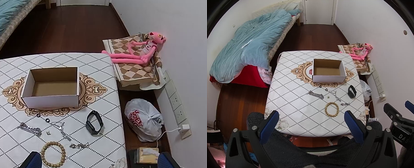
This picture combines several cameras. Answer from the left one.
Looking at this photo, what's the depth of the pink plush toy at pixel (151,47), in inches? Maybe 34.5in.
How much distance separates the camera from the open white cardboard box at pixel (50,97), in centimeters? That's 38.2cm.
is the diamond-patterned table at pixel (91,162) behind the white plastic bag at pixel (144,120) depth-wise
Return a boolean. False
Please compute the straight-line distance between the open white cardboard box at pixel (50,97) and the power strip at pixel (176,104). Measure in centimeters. roughly 67.4cm
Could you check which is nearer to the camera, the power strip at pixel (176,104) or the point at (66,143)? The closer one is the point at (66,143).
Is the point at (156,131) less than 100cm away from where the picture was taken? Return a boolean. True
